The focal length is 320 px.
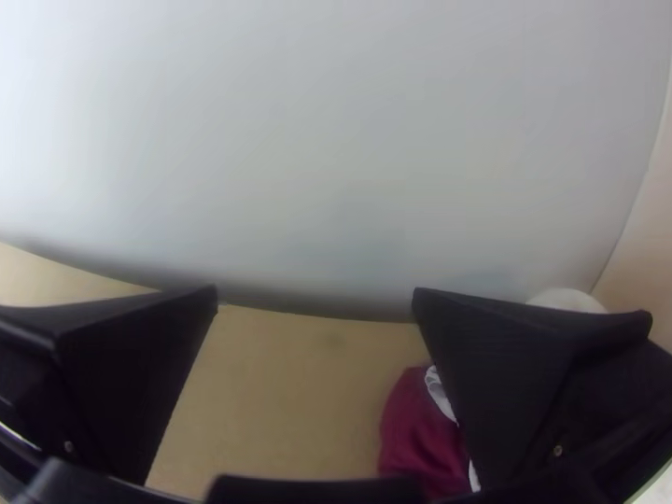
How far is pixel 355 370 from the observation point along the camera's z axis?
1.278 feet

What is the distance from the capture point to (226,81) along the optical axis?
0.371 metres

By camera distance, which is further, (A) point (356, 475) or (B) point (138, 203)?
(B) point (138, 203)

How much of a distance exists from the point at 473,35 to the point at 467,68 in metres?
0.048

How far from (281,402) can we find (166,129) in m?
0.415

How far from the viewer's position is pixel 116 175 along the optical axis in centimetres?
46.0

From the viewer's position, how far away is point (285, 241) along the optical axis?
0.523 m

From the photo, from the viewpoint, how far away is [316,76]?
36.6cm

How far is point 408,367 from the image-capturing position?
1.306 feet

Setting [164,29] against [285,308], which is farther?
[285,308]

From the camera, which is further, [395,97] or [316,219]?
[316,219]

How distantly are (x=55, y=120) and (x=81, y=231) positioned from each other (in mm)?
255

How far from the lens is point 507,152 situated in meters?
0.416

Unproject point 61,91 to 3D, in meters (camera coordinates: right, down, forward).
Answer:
(-0.497, -0.273, 0.362)

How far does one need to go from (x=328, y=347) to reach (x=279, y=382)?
0.082m

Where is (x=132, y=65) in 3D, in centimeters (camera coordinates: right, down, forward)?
(-30.7, -27.3, 34.9)

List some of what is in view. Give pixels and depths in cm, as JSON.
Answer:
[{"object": "maroon cloth", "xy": [413, 438], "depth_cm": 26.9}]

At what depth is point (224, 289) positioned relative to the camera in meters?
0.599
